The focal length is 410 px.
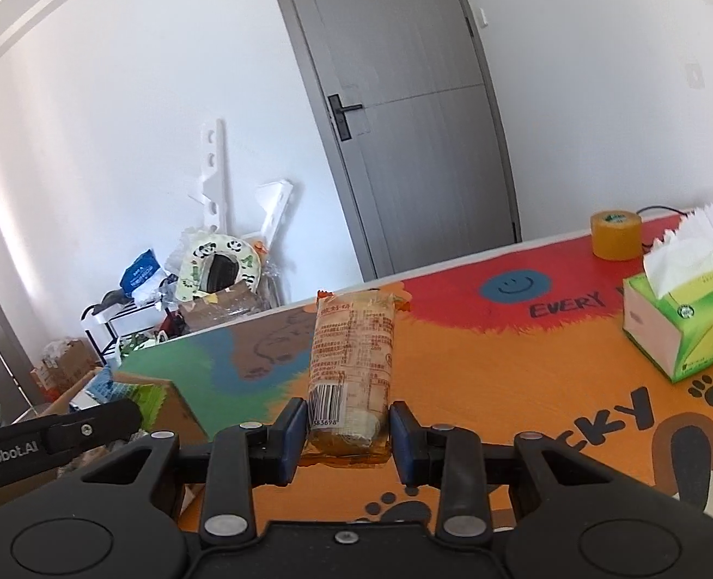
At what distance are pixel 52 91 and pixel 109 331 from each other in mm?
1494

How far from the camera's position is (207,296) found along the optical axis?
5.688ft

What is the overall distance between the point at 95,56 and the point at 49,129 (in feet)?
1.625

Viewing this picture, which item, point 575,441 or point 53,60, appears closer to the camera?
point 575,441

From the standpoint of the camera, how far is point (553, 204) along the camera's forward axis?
4.920ft

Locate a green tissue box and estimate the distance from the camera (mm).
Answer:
[694,317], 237 mm

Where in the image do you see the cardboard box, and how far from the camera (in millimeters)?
[171, 410], 281 millimeters

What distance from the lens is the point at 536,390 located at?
12.41 inches

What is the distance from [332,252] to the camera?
2029mm

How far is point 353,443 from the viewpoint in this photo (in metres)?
0.124

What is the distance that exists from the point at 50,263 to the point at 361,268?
6.289 feet

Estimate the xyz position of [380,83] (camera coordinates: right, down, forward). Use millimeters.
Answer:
(115, -957, 1722)

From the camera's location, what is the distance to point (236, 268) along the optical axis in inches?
69.98

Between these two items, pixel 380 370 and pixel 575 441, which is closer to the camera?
pixel 380 370

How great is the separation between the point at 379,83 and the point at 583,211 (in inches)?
41.99

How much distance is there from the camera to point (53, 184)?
181.3 cm

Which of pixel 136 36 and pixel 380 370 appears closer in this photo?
pixel 380 370

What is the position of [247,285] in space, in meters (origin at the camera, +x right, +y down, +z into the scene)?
(-0.478, -0.018, 1.744)

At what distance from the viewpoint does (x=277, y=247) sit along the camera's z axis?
2.009 meters
